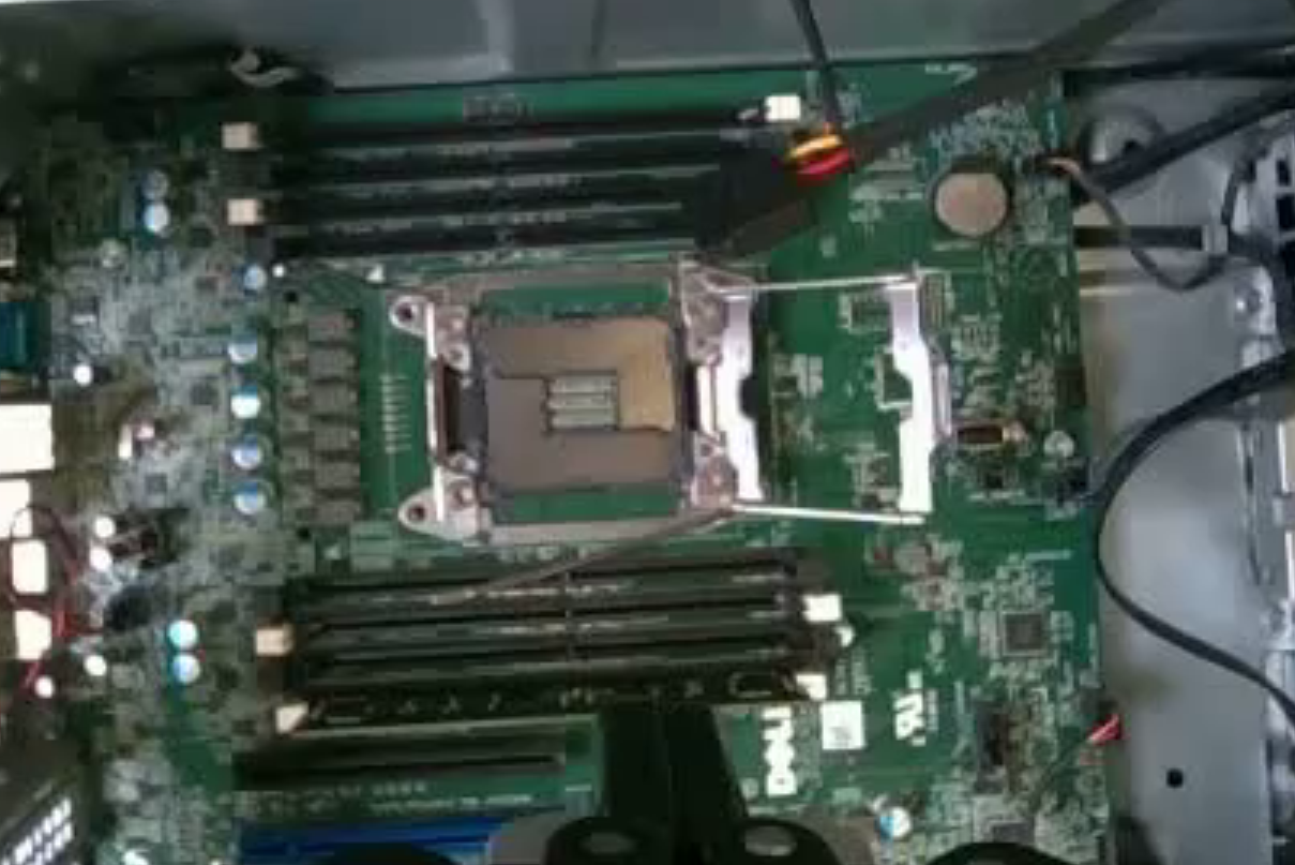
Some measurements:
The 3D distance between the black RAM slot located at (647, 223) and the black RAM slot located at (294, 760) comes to 17.8cm.
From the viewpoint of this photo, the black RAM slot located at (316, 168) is 35.3cm away.
